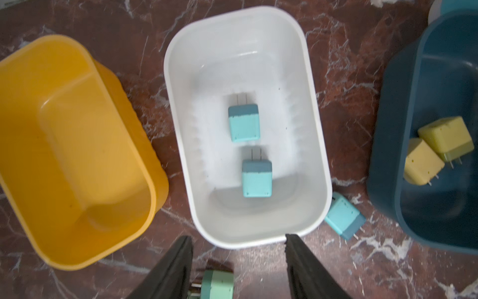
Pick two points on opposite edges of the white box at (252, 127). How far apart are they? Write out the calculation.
Physical span ≈ 16.2 cm
Endpoints: (177, 142), (319, 114)
Span in the image = √((319 - 177)² + (142 - 114)²) = 145 px
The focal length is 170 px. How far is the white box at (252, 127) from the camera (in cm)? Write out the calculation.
Depth = focal length · physical span / span in the image = 170 · 16.2 / 145 = 19.0 cm
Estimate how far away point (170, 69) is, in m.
0.193
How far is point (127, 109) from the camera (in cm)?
22.8
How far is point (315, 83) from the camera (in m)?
0.250
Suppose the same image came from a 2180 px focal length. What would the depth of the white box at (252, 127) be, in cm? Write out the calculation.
Depth = focal length · physical span / span in the image = 2180 · 16.2 / 145 = 243.6 cm
